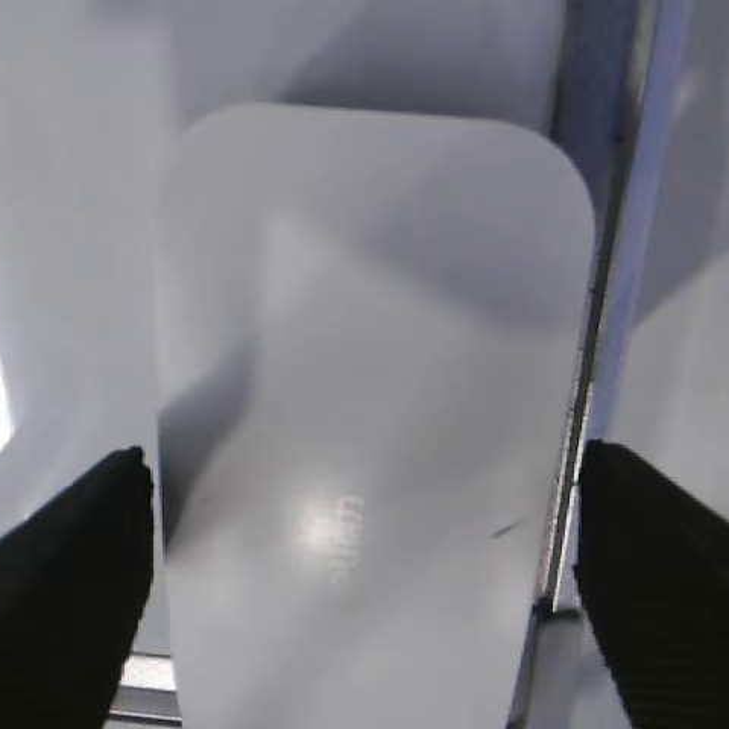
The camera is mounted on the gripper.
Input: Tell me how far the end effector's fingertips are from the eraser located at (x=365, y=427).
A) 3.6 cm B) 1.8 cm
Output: B)
